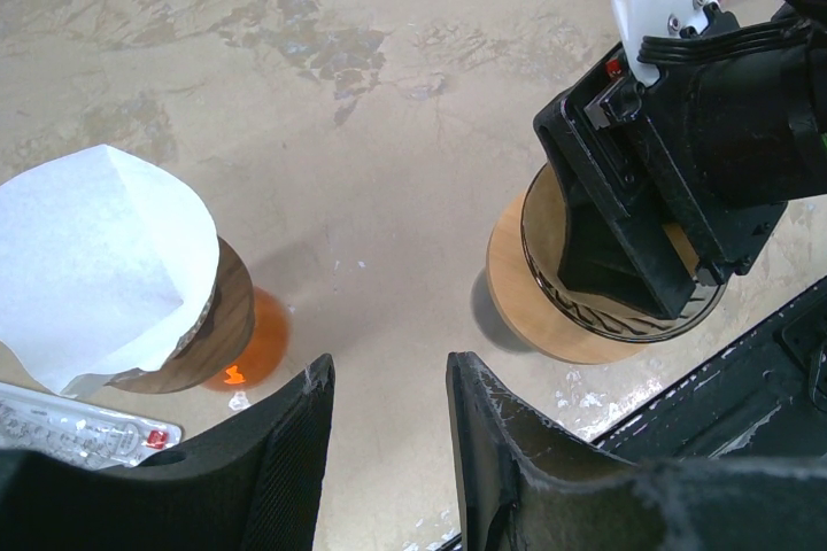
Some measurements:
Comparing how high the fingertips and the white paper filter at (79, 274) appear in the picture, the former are lower.
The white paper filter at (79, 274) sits 0.184 meters from the gripper's fingertips.
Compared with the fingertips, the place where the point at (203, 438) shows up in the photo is lower.
